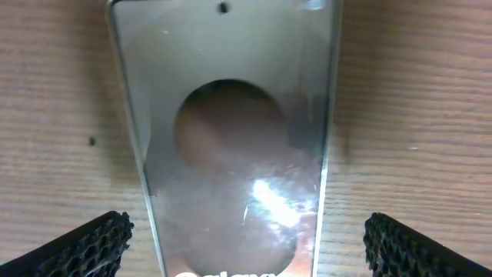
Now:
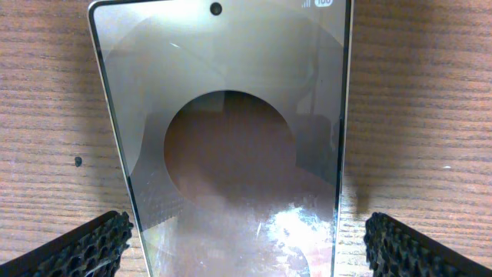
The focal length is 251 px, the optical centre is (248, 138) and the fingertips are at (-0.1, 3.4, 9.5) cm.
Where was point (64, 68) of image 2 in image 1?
[78, 56]
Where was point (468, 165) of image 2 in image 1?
[431, 147]
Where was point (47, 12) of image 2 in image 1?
[64, 5]
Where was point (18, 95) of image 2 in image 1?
[35, 80]
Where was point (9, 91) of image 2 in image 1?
[27, 77]
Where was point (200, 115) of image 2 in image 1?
[203, 101]
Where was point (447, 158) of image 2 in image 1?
[413, 141]
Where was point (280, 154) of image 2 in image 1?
[273, 135]
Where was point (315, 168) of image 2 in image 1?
[304, 148]
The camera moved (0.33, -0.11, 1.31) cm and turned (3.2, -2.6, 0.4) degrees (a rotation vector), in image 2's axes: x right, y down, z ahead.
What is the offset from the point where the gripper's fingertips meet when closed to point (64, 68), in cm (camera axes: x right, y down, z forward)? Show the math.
In image 1: (78, 56)
Lens distortion: small
Without the rotation = (78, 56) rotated by (-3.2, 2.6, -0.4) degrees = (96, 74)
Parallax in x = 96 - 64 = 32 px
Pixels from centre = 96 - 248 = -152 px
Depth = (focal length × move right - pixels from centre × move ahead) / parallax = (251 × 0.33 - (-152) × 1.31) / 32 = (82.83 - (-199.12)) / 32 = 281.95 / 32 = 8.8 cm
Right of the camera = (x - centre x) × depth / focal length = (64 - 248) × 8.8 / 251 = -6.5 cm
Down from the camera = (y - centre y) × depth / focal length = (68 - 138) × 8.8 / 251 = -2.5 cm
Offset = (right, down, depth) - fingertips = (-6.5, -2.5, 8.8) - (-0.1, 3.4, 9.5) = (-6.4, -5.9, -0.7) cm
Between the fingers? no
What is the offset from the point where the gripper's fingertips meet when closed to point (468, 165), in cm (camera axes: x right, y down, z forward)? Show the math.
In image 1: (431, 147)
Lens distortion: small
Without the rotation = (431, 147) rotated by (-3.2, 2.6, -0.4) degrees = (450, 160)
Parallax in x = 450 - 468 = -18 px
Pixels from centre = 450 - 248 = 202 px
Depth = (focal length × move right - pixels from centre × move ahead) / parallax = (251 × 0.33 - 202 × 1.31) / (-18) = (82.83 - 264.62) / (-18) = -181.79 / (-18) = 10.1 cm
Right of the camera = (x - centre x) × depth / focal length = (468 - 248) × 10.1 / 251 = 8.9 cm
Down from the camera = (y - centre y) × depth / focal length = (165 - 138) × 10.1 / 251 = 1.1 cm
Offset = (right, down, depth) - fingertips = (8.9, 1.1, 10.1) - (-0.1, 3.4, 9.5) = (9.0, -2.3, 0.6) cm
Between the fingers? no
